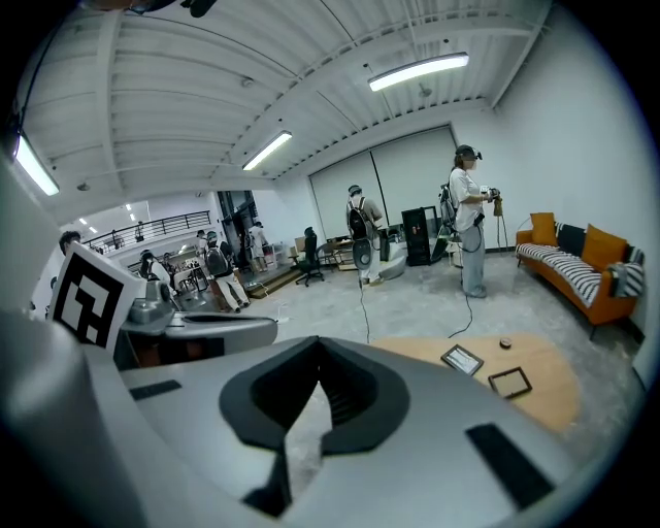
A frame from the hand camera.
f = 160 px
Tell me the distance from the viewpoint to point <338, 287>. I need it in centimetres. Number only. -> 268.6
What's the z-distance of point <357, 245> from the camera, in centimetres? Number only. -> 221.2
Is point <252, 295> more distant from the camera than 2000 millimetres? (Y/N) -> Y
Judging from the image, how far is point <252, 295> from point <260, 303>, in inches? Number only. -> 19.9
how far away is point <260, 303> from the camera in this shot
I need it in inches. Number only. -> 109.6
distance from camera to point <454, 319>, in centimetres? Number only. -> 115.8
